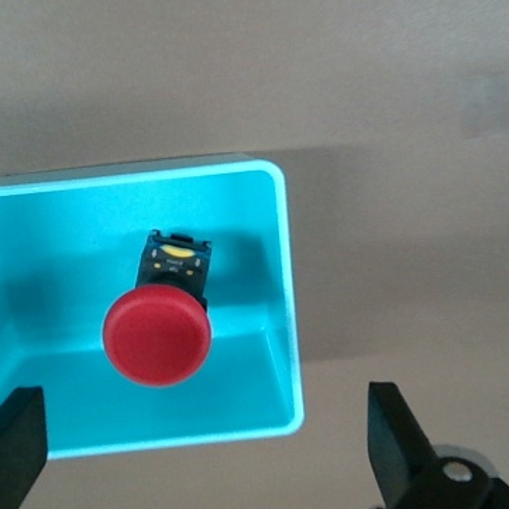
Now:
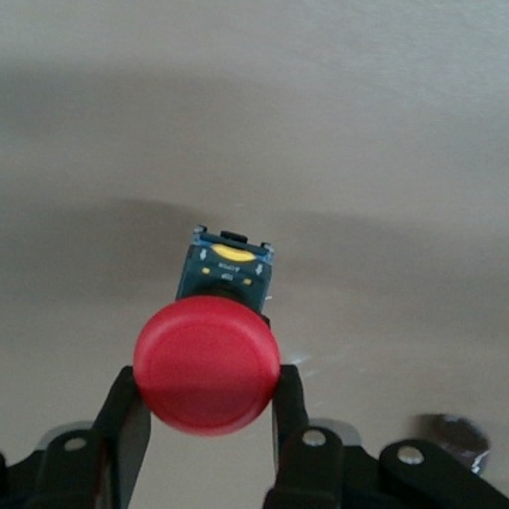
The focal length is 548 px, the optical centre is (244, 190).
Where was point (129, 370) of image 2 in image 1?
on the gripper
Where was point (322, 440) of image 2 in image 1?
on the gripper
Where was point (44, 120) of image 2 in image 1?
out of view
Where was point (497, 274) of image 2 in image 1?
out of view
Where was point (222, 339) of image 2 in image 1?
moved
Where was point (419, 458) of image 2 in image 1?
on the gripper
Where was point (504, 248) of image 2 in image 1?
out of view
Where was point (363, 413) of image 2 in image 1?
out of view
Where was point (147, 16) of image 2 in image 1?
out of view
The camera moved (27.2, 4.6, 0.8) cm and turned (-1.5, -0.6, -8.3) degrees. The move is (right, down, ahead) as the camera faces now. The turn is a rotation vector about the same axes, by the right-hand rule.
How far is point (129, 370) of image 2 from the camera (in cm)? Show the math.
Same point in image 1: it moves with the camera, so can't triangulate
Estimated depth ≈ 15.7 cm
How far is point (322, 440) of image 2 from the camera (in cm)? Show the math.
Same point in image 1: it moves with the camera, so can't triangulate
Estimated depth ≈ 11.5 cm
